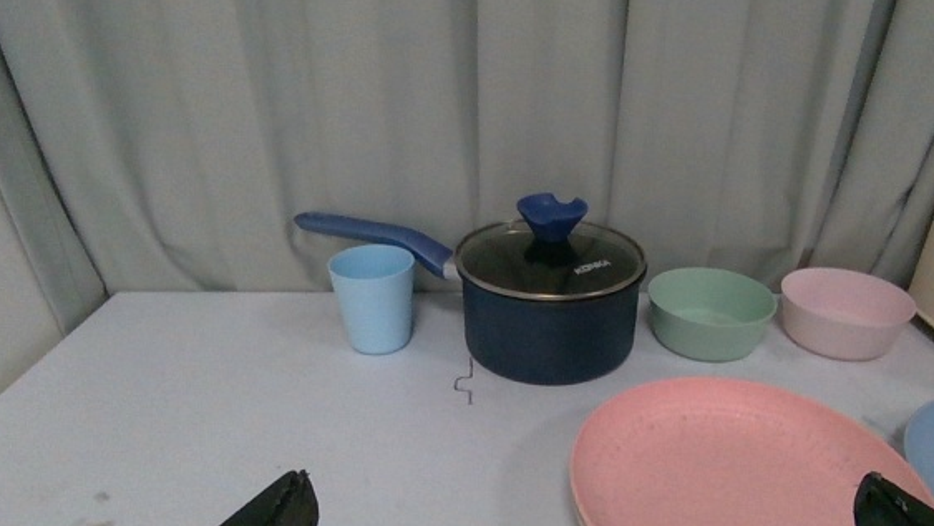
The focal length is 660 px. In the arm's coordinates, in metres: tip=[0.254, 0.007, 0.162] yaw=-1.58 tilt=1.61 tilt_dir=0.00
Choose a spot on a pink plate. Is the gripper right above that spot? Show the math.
Pink plate: at (715, 485)
Where the gripper would land: below the picture
Gap right in the picture ≈ 0.137 m
Gap up in the picture ≈ 0.277 m
Picture right, in the arm's axes = (cos(yaw), sin(yaw)) = (cos(-1.58), sin(-1.58)) = (-0.009, -1.000)
Picture up, in the arm's axes = (-sin(yaw), cos(yaw)) = (1.000, -0.009)
Move = gap right × picture right + gap up × picture up = 0.137 × (-0.009, -1.000) + 0.277 × (1.000, -0.009) = (0.276, -0.139) m
New position = tip + move = (0.254, 0.007) + (0.276, -0.139) = (0.530, -0.132) m
Length of the move = √(0.276² + (-0.139)²) = 0.309 m
Lined up (within 0.02 m)? 0.309 ≥ 0.02, so no
